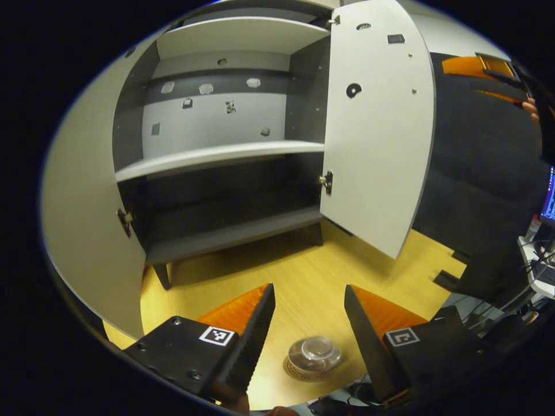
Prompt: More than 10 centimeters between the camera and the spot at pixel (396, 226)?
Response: yep

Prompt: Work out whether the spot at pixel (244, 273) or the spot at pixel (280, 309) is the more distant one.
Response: the spot at pixel (244, 273)

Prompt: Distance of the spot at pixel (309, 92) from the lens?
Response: 41.4 centimeters

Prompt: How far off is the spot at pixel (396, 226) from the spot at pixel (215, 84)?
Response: 65.4 centimeters

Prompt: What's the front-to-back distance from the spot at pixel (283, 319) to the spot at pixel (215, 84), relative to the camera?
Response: 16.0 centimeters

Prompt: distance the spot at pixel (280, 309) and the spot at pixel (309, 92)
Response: 59.7 centimeters

